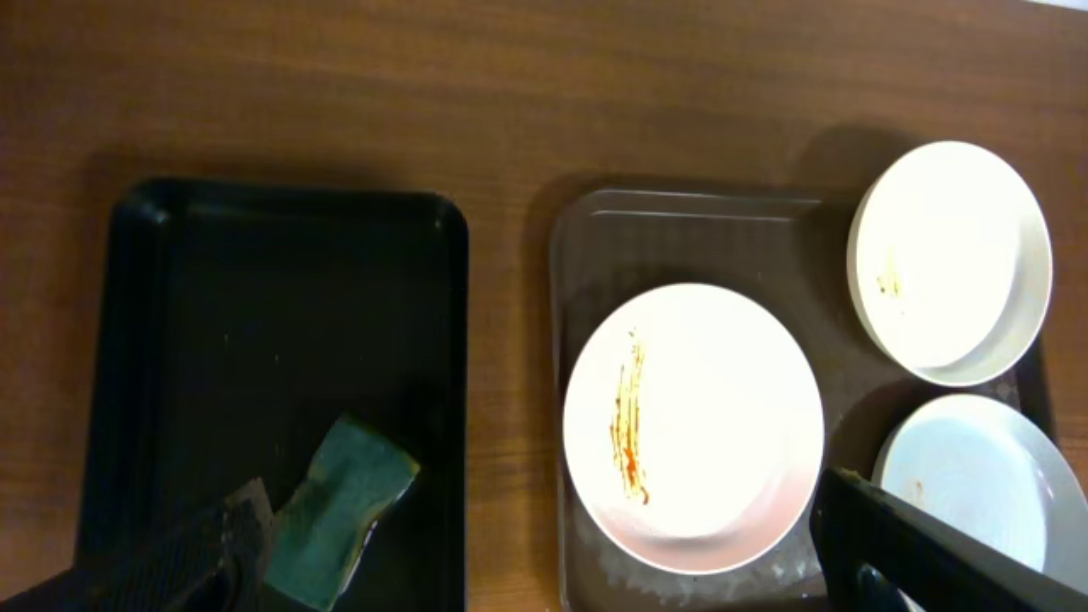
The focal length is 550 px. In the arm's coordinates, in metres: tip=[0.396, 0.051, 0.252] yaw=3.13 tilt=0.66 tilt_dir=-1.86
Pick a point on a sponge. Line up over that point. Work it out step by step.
Sponge: at (361, 475)
Going straight down, the gripper lands at: (456, 431)
Offset right in the picture ≈ -0.052 m
Offset up in the picture ≈ -0.024 m
Picture right, in the arm's axes = (cos(yaw), sin(yaw)) = (cos(3.13), sin(3.13)) = (-1.000, 0.012)
Picture up, in the arm's axes = (-sin(yaw), cos(yaw)) = (-0.012, -1.000)
Move = offset right · picture right + offset up · picture up = -0.052 · (-1.000, 0.012) + (-0.024) · (-0.012, -1.000) = (0.052, 0.023) m
Target = tip + move = (0.396, 0.051) + (0.052, 0.023) = (0.448, 0.074) m
Distance to move = √(0.052² + 0.023²) = 0.057 m
Already lined up (within 0.02 m)? 0.057 ≥ 0.02, so no
